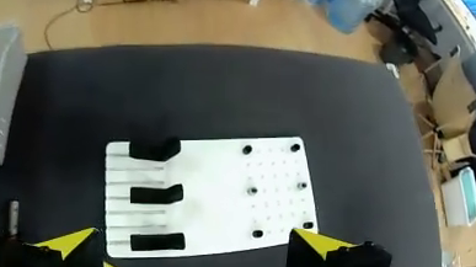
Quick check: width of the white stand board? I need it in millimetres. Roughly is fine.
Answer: The white stand board: about 157 mm.
